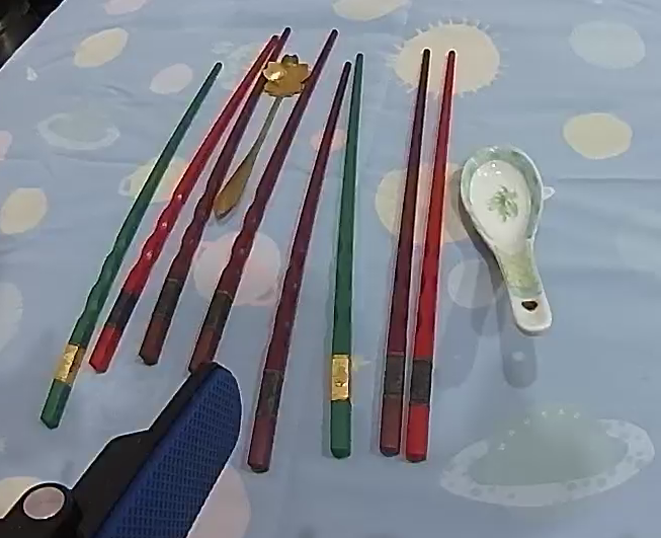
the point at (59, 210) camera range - 32.7 cm.
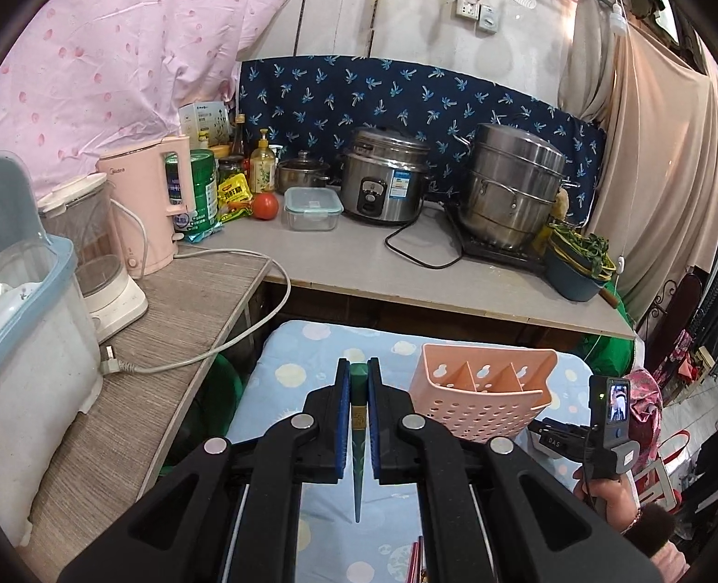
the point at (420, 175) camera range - 72.8 cm.
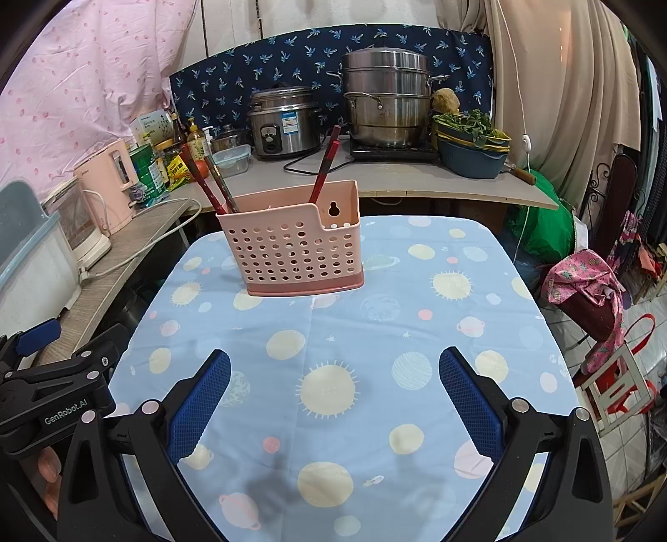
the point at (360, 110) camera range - 63.9 cm.
